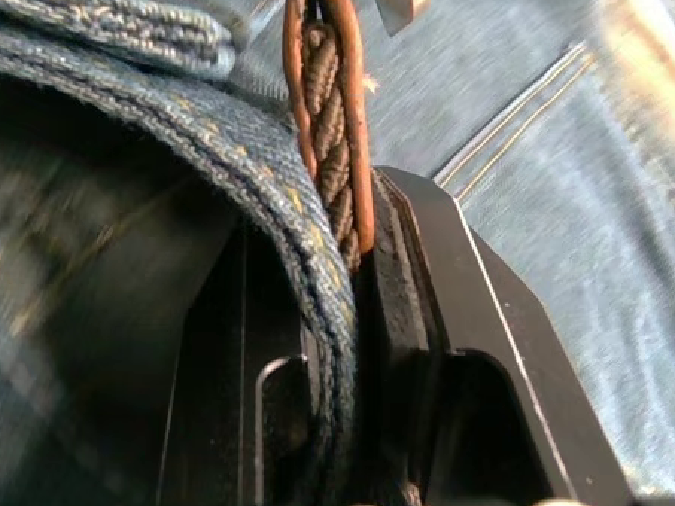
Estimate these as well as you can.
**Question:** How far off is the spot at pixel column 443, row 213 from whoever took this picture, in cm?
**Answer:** 7.4cm

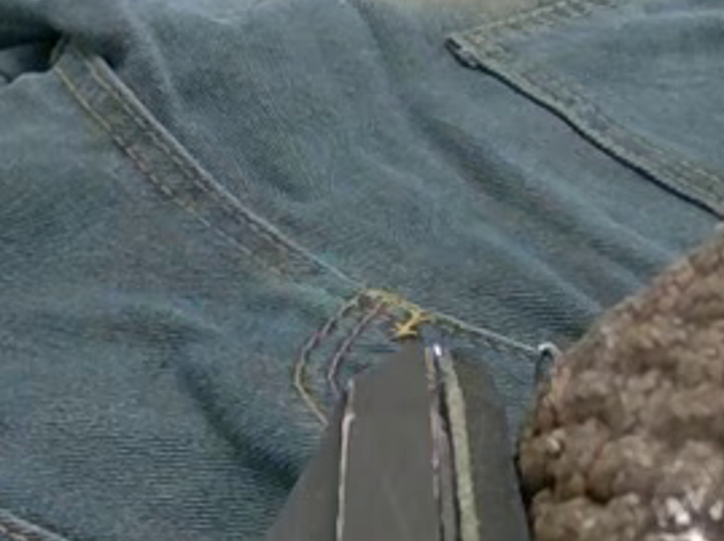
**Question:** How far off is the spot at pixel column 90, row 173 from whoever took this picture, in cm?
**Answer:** 24.9cm

